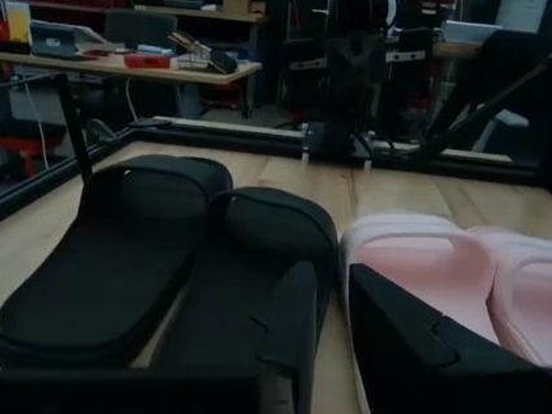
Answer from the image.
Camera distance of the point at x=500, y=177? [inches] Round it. Around 28 in.
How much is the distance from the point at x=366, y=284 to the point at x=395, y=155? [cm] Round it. Around 69 cm, point to point.
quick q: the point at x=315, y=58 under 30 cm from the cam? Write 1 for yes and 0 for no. 0
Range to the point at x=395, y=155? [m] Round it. I'd say 0.74 m.
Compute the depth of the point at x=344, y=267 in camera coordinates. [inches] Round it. Maybe 13 in.
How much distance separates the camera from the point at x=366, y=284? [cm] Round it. Around 9 cm.
